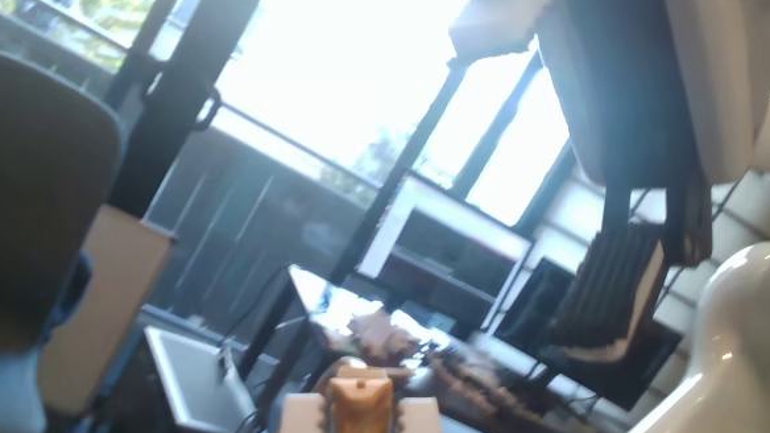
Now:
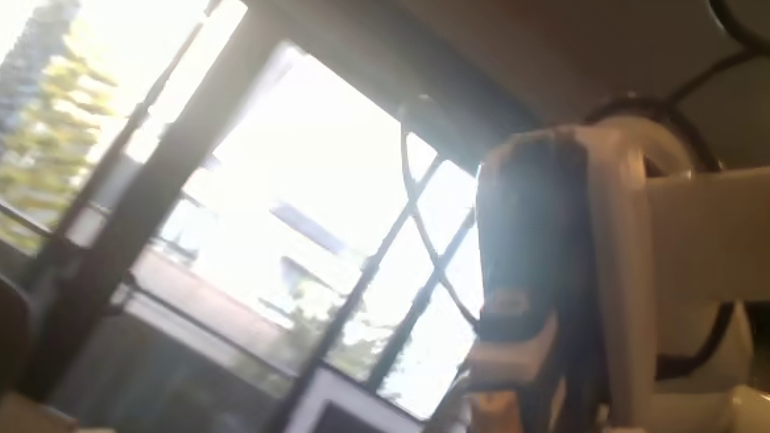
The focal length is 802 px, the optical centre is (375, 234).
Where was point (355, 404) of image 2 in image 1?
[443, 212]
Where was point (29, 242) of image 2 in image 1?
[115, 62]
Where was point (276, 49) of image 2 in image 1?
out of view
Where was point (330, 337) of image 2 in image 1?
[416, 147]
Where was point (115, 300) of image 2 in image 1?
[201, 116]
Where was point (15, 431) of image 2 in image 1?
[118, 242]
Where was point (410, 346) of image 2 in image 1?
[497, 155]
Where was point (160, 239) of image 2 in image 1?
[240, 53]
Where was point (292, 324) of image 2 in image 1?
[378, 137]
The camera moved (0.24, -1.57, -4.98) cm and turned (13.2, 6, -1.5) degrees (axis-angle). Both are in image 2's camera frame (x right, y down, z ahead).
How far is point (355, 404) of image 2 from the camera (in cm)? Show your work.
In image 1: (443, 212)
Lens distortion: small
Without the rotation = (443, 212) rotated by (-13.2, -6, 1.5) degrees = (357, 400)
Disparity in y = 400 - 404 = -4 px, too small to triangulate
Depth ≈ 216.1 cm
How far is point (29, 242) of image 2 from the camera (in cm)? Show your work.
In image 1: (115, 62)
Lens distortion: small
Without the rotation = (115, 62) rotated by (-13.2, -6, 1.5) degrees = (28, 239)
Disparity in y = 239 - 242 = -3 px, too small to triangulate
Depth ≈ 262.5 cm
